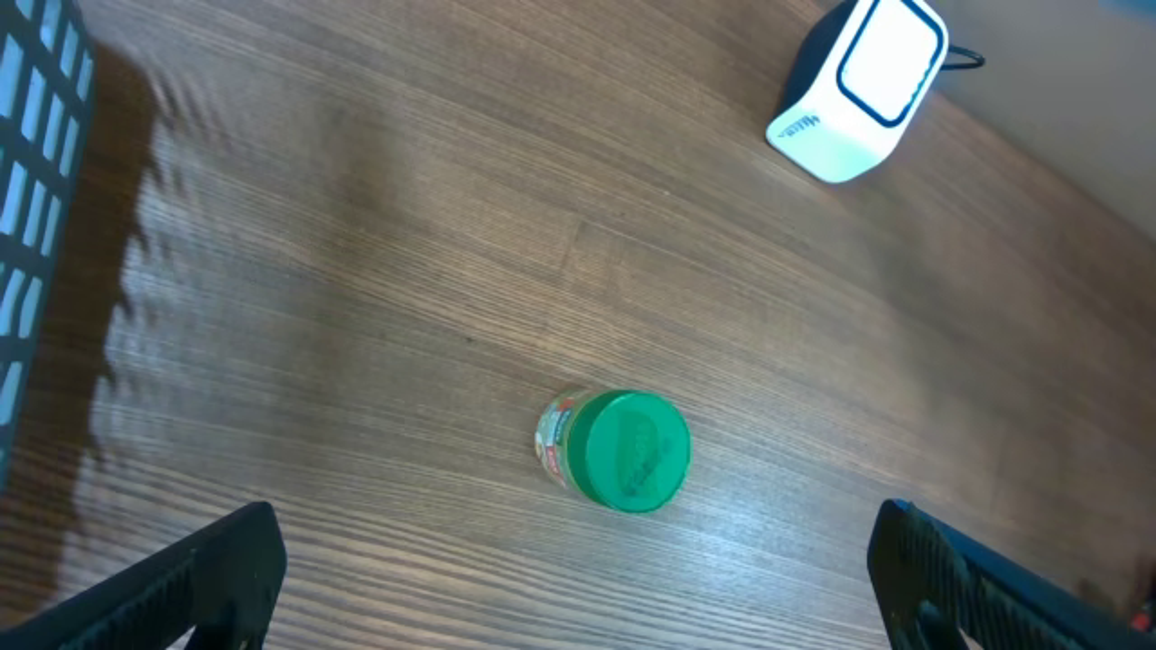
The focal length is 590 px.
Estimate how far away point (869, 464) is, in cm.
48.9
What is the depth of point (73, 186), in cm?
29.6
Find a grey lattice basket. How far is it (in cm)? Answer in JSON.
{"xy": [46, 44], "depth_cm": 22.1}
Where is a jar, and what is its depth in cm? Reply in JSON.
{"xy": [611, 439], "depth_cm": 30.9}
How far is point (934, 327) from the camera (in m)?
0.535
